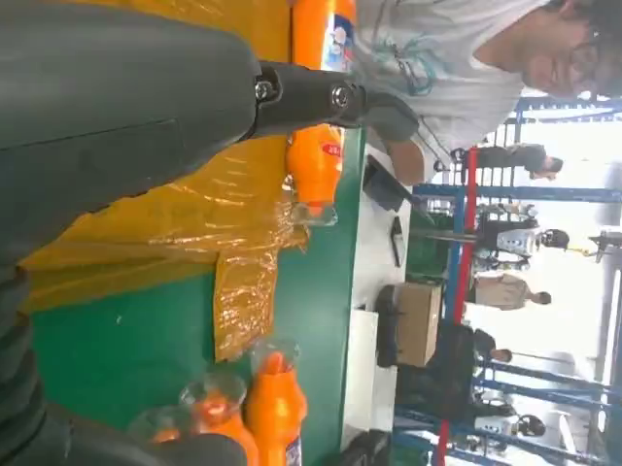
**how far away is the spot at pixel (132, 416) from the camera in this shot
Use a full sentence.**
The camera sees the spot at pixel (132, 416) at a depth of 340mm.

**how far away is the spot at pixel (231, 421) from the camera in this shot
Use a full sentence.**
The camera sees the spot at pixel (231, 421) at a depth of 373mm.

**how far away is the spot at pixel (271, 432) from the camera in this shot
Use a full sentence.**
The camera sees the spot at pixel (271, 432) at a depth of 449mm.

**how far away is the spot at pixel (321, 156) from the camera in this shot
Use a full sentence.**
The camera sees the spot at pixel (321, 156) at a depth of 485mm.

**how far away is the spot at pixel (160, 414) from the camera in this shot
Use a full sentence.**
The camera sees the spot at pixel (160, 414) at a depth of 343mm.

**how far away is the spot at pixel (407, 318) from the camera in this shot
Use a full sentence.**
The camera sees the spot at pixel (407, 318) at a depth of 1084mm.

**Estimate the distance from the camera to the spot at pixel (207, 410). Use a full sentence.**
The distance from the camera to the spot at pixel (207, 410) is 358mm.

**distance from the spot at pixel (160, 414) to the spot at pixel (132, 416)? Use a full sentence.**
The distance from the spot at pixel (160, 414) to the spot at pixel (132, 416) is 22mm.

